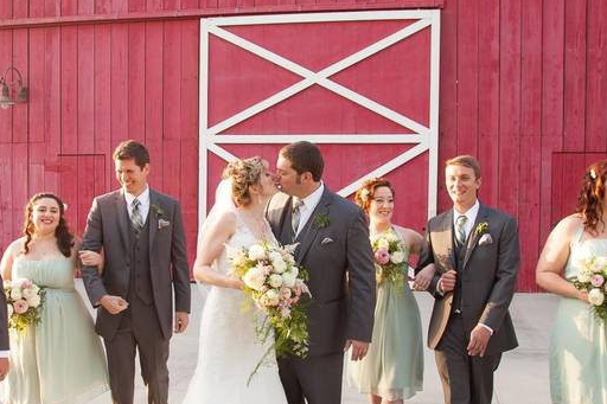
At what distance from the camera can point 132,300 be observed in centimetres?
387

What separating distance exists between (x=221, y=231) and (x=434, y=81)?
724cm

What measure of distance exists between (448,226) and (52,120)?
8.89 meters

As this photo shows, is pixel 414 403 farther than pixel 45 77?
No

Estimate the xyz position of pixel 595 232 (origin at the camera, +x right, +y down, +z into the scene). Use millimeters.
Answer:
(1495, 161, 3479)

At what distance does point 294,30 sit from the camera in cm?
1030

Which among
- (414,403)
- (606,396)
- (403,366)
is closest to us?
(606,396)

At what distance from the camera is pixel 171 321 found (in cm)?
399

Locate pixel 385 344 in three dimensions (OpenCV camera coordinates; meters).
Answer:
(0.48, 0.84, 3.90)

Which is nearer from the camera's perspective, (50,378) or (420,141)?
(50,378)

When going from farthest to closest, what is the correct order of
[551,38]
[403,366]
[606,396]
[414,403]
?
[551,38], [414,403], [403,366], [606,396]

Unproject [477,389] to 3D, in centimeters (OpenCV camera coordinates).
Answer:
(94, 102, 362)

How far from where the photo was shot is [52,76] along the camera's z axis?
10903 millimetres

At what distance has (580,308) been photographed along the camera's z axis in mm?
3398

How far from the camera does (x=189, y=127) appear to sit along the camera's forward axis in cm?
1057

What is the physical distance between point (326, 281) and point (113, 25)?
858 centimetres

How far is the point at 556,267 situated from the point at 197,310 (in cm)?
610

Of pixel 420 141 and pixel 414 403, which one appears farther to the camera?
pixel 420 141

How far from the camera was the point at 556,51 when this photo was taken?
9.84m

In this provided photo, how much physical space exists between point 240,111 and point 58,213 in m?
6.65

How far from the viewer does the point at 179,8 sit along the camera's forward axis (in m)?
10.5

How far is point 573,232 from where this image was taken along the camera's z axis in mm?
3518

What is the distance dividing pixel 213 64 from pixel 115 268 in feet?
23.2
